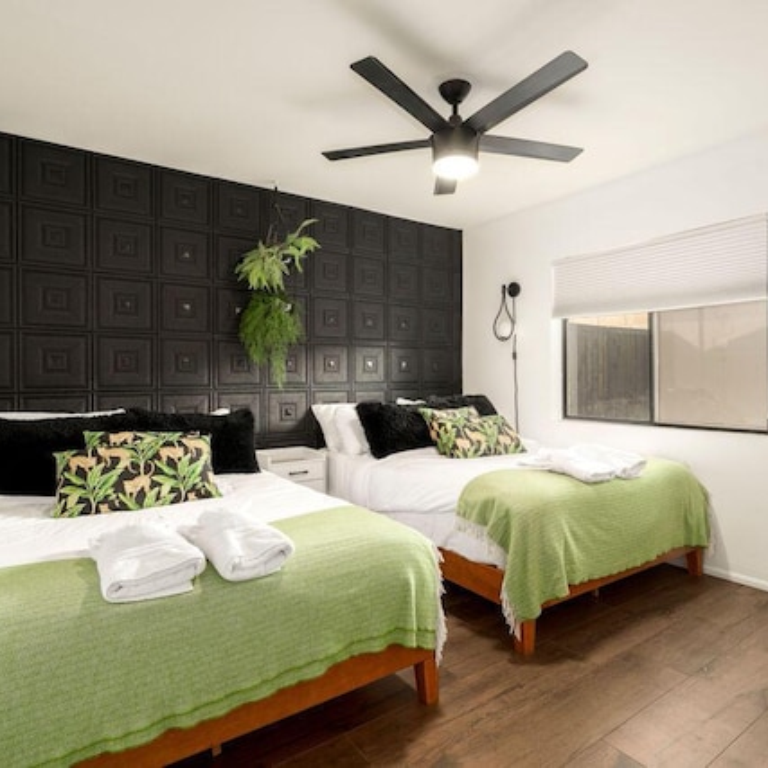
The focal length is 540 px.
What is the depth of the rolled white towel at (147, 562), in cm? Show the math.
Edges: (89, 557), (205, 557)
Actual size ~ 32.2 cm
Apparent size = 205 - 89 = 116 px
Depth = focal length * actual size / apparent size = 540 * 32.2 / 116 = 149.9 cm
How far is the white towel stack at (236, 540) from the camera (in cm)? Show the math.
Edges: (208, 509), (270, 575)
Actual size ~ 27.2 cm
Apparent size = sqrt((270 - 208)**2 + (575 - 509)**2) = 91 px
Depth = focal length * actual size / apparent size = 540 * 27.2 / 91 = 161.4 cm
